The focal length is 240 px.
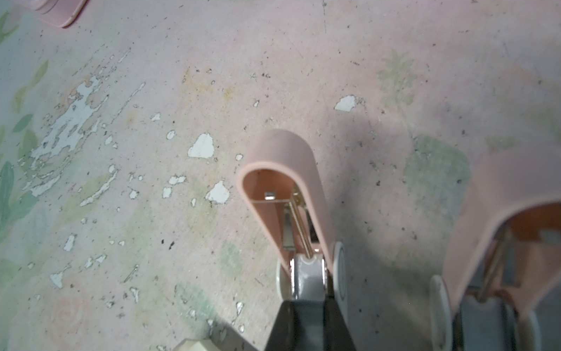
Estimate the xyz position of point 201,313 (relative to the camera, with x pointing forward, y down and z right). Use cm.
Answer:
(14.2, 7.4, -4.5)

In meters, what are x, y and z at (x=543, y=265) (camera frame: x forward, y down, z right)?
(0.059, 0.024, 0.074)

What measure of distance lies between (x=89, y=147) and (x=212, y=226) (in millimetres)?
144

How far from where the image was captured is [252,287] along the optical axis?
0.13 metres

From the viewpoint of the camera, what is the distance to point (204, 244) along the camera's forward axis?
0.498ft

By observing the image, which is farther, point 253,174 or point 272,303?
point 272,303

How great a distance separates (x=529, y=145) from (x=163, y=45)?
0.849ft

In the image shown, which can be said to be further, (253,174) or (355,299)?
(355,299)

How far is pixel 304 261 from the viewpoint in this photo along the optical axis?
3.79 inches

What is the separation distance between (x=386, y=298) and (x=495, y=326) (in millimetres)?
40

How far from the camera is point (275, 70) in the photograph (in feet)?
0.54

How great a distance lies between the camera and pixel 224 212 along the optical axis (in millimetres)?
152

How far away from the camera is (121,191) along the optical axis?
191 mm

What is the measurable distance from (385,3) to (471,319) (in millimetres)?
164

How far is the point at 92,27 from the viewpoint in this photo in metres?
0.27

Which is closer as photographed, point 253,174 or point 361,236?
point 253,174

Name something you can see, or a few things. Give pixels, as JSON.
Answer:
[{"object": "pink mini stapler", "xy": [284, 182]}]

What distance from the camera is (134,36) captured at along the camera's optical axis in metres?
0.23
